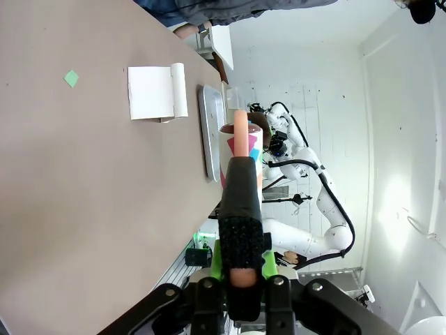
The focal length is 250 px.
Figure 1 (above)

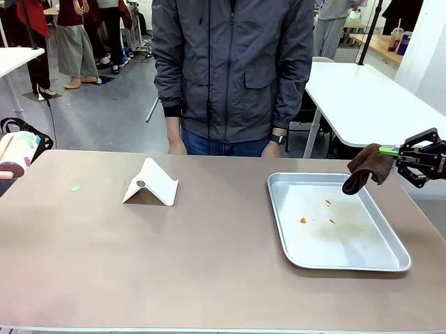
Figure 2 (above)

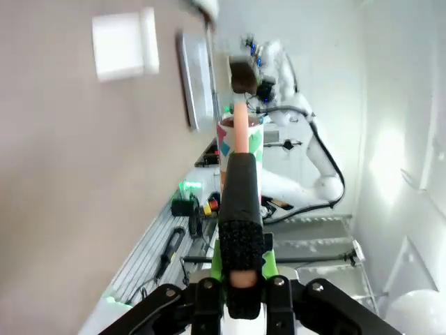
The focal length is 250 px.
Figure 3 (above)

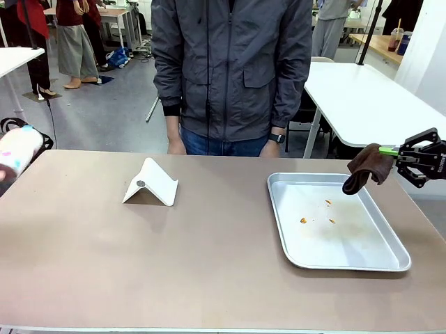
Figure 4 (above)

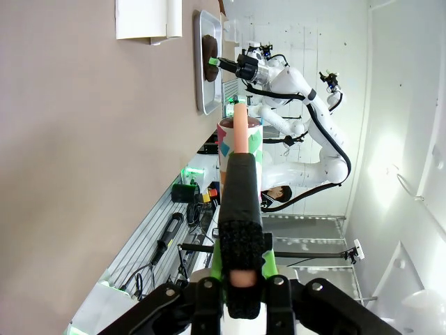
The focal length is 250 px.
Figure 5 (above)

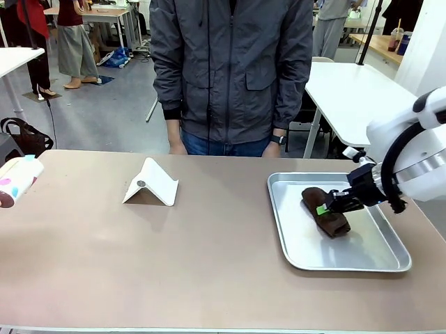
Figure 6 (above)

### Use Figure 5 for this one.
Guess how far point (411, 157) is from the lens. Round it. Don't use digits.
eighty-five inches

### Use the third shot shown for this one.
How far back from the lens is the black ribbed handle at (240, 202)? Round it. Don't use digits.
four inches

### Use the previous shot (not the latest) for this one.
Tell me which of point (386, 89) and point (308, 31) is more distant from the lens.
point (308, 31)

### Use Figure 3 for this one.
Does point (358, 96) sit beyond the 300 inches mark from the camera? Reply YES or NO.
NO

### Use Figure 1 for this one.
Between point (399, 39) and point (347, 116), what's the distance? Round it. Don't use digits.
sixty-two inches

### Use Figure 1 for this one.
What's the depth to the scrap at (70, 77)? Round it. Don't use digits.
eleven inches

